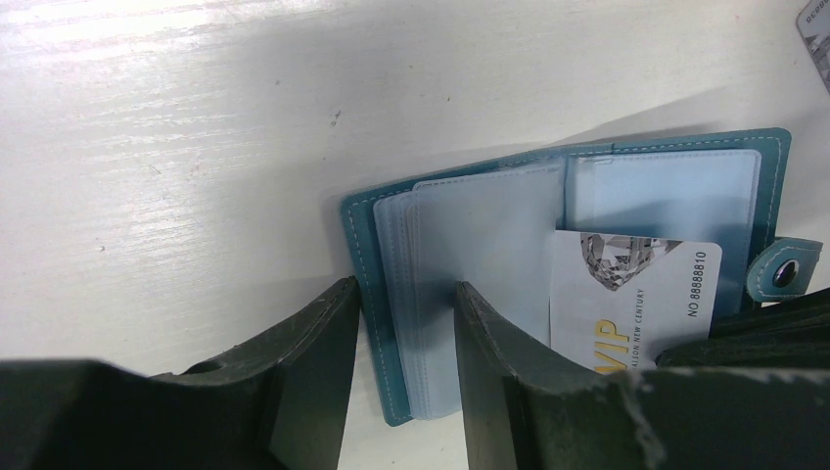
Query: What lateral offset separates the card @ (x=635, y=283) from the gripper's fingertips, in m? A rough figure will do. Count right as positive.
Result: 0.08
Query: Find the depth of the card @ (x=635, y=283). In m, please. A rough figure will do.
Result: 0.15
